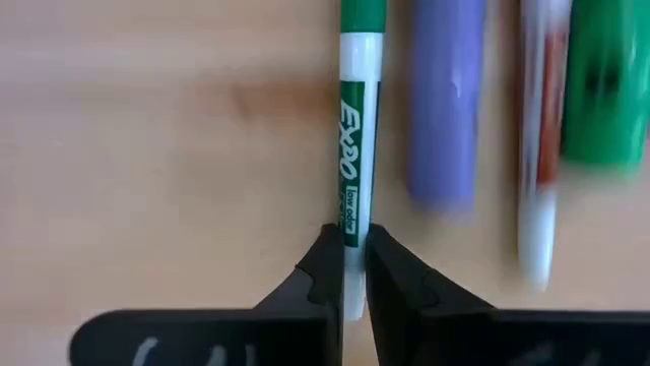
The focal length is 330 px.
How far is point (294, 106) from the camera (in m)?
0.098
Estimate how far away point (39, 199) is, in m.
0.105
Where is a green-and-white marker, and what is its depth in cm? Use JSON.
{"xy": [364, 67], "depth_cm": 8.5}
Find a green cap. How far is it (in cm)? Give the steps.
Position in the image: (369, 19)
Opposite edges: (341, 16), (385, 16)
Apparent size = 385 - 341 = 44 px
Real size: about 1.1 cm
Depth = focal length * real size / apparent size = 330 * 1.1 / 44 = 8.3 cm
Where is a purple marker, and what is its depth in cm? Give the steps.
Position in the image: (448, 46)
Opposite edges: (412, 103), (478, 105)
Apparent size = sqrt((478 - 412)^2 + (105 - 103)^2) = 66 px
Real size: about 1.8 cm
Depth = focal length * real size / apparent size = 330 * 1.8 / 66 = 9.0 cm
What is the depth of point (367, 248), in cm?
9.4
